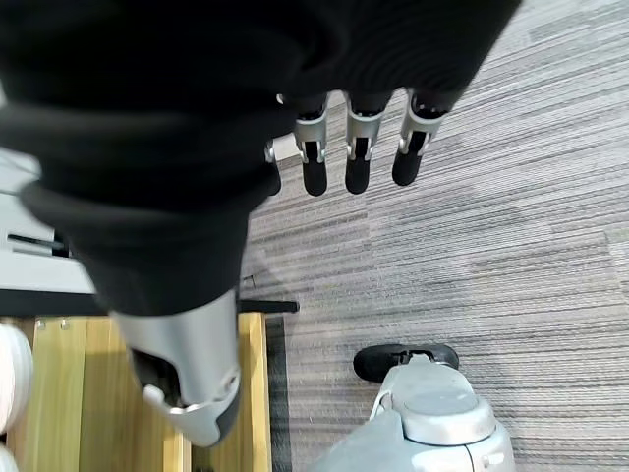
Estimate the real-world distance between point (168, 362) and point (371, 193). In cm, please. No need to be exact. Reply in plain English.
roughly 62 cm
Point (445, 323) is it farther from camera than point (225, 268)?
Yes
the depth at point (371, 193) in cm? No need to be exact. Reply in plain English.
It's roughly 64 cm from the lens.
